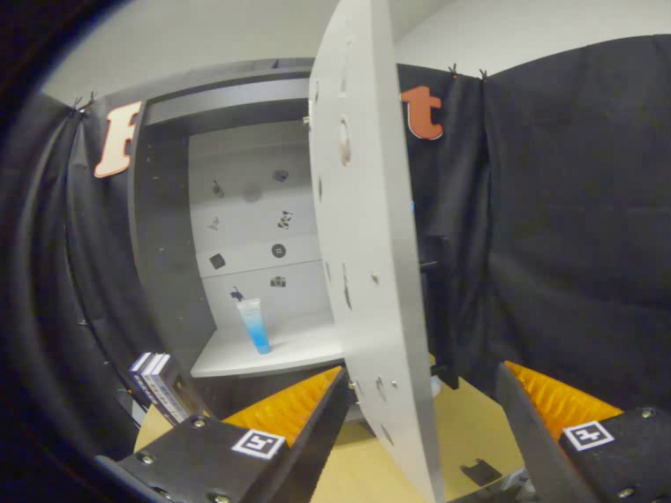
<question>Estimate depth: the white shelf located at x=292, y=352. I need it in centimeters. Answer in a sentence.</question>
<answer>The white shelf located at x=292, y=352 is at a depth of 55.2cm.</answer>
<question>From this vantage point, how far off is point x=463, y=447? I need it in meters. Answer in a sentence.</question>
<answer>The depth of point x=463, y=447 is 0.482m.</answer>
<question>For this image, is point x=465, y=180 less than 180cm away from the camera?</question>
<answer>yes</answer>
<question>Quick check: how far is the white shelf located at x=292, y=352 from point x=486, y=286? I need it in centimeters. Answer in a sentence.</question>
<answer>A string stretched from the white shelf located at x=292, y=352 to point x=486, y=286 would measure 100.1cm.</answer>
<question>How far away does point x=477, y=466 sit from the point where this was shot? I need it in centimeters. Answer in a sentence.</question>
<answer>Point x=477, y=466 has a depth from the camera of 40.7cm.</answer>
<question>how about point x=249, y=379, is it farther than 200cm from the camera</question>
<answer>no</answer>
